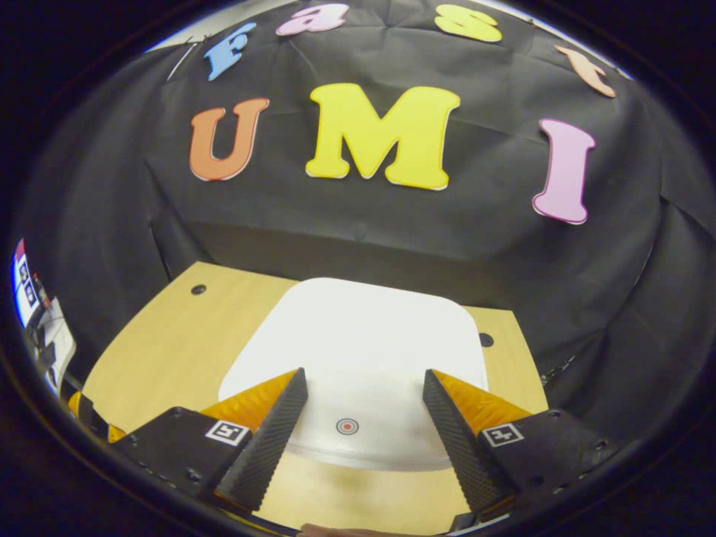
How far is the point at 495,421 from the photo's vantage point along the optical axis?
0.238 feet

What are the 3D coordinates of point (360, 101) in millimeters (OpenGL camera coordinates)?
(-1, 453, -436)

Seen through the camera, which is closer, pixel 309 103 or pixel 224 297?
pixel 309 103

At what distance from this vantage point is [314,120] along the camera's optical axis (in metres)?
0.485

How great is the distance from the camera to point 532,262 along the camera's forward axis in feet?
1.731

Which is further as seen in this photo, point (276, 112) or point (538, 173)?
point (276, 112)

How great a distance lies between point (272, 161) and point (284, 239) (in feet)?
0.840

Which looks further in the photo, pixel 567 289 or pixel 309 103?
pixel 567 289

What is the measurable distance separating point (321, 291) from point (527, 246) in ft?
1.798

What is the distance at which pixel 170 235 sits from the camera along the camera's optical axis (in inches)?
30.01

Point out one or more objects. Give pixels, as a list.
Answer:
- lid (356, 350)

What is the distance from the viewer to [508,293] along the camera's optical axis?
613 millimetres

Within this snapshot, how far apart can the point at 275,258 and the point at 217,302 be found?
0.794 feet

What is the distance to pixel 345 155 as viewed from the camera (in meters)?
0.524

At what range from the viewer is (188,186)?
2.050 ft

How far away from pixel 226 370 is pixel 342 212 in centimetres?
52.2

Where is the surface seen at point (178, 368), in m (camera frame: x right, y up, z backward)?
(-0.436, -0.264, -0.401)

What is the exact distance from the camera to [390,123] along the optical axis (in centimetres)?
45.5
